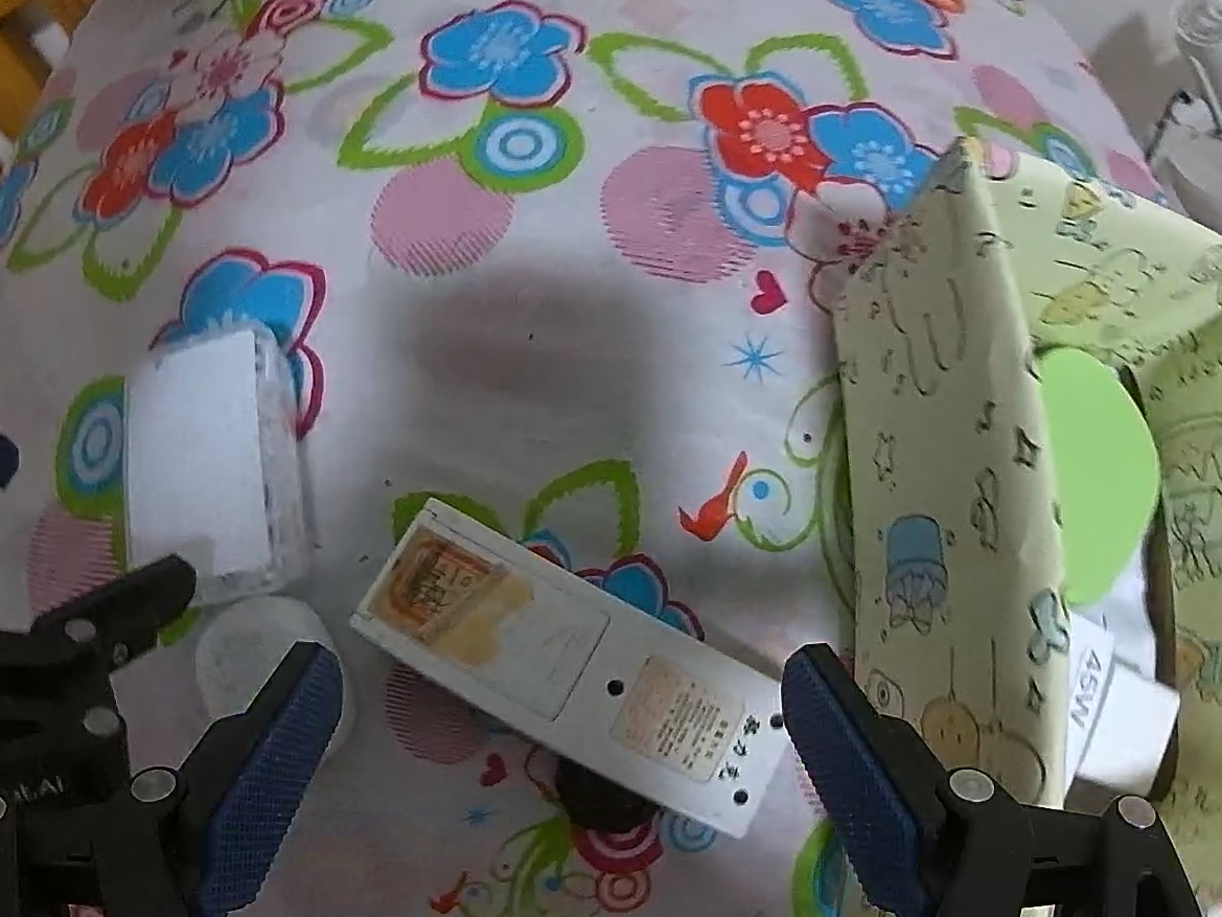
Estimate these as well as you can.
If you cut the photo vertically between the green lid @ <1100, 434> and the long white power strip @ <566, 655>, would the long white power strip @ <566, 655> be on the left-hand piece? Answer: Yes
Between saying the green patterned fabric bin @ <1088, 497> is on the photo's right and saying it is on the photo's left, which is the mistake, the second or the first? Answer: The second
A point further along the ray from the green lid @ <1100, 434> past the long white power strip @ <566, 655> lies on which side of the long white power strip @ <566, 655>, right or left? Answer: Left
